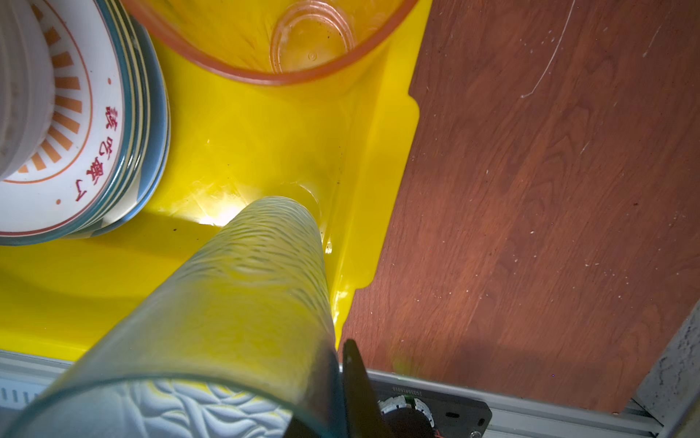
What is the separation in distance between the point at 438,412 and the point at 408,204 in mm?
233

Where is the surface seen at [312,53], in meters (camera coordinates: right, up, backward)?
(-0.017, 0.111, -0.182)

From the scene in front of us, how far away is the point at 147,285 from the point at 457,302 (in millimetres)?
273

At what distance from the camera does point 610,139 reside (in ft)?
0.674

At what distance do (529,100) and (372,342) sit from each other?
0.818 feet

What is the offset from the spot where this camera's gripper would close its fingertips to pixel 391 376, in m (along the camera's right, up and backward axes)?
(0.061, -0.113, -0.170)

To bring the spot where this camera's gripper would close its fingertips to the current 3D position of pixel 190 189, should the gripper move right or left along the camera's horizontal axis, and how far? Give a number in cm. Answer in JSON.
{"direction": "left", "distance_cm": 12.0}

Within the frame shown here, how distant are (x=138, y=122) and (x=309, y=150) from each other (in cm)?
11.3

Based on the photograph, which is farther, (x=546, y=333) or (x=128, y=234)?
(x=546, y=333)

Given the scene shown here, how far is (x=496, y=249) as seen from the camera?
0.230m

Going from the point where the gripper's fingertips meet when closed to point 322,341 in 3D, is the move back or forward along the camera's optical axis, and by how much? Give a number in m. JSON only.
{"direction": "back", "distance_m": 0.020}

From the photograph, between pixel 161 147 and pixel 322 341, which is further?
pixel 161 147

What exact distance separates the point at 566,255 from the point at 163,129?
0.359m

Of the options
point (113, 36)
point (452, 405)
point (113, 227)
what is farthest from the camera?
point (452, 405)

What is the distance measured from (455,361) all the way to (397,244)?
0.482ft

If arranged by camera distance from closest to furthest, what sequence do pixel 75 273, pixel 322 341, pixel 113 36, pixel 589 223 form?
pixel 322 341 < pixel 113 36 < pixel 75 273 < pixel 589 223

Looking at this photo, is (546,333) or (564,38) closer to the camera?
(564,38)

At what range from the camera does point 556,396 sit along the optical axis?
278 mm

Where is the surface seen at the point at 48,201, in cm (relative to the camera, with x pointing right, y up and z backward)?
(-20.0, 0.8, -17.0)

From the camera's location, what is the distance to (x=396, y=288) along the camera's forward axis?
24.0 centimetres

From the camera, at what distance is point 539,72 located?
0.629ft

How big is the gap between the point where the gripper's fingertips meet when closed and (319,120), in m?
0.156

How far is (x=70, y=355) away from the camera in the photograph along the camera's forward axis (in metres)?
0.135

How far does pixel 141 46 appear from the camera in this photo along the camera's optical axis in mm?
154

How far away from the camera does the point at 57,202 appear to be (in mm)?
169

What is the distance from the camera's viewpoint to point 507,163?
0.688 feet

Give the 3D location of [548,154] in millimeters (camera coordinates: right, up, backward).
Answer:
(182, 47, -208)
